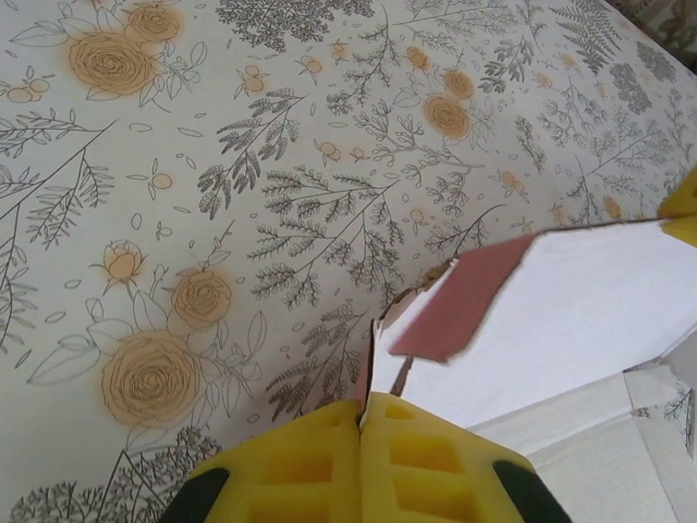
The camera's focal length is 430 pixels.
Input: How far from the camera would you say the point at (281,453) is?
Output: 2.8 inches
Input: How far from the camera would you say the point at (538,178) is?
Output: 12.9 inches
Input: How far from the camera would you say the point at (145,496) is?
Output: 6.5 inches
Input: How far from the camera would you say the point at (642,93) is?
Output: 17.6 inches
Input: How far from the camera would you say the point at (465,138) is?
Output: 12.4 inches
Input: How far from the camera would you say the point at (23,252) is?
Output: 7.1 inches
